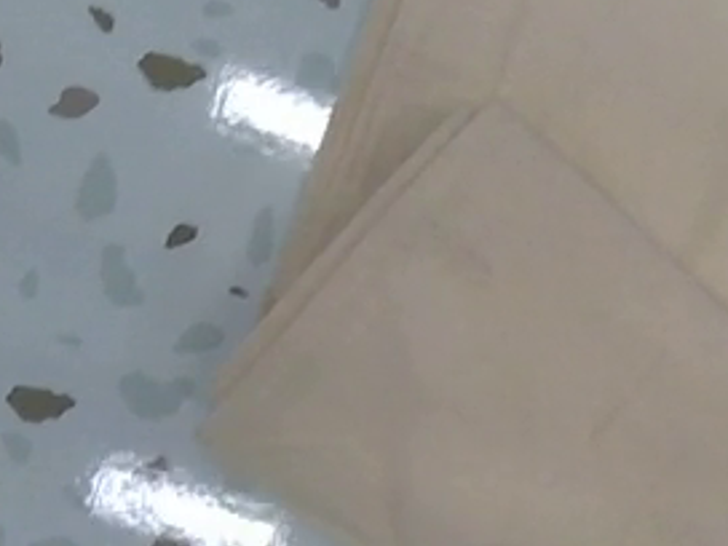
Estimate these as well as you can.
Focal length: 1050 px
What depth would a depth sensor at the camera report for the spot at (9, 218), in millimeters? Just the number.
336
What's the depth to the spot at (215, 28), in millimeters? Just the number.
330
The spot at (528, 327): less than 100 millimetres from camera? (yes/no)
no
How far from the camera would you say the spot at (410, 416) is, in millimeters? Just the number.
320
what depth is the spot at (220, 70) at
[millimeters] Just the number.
330
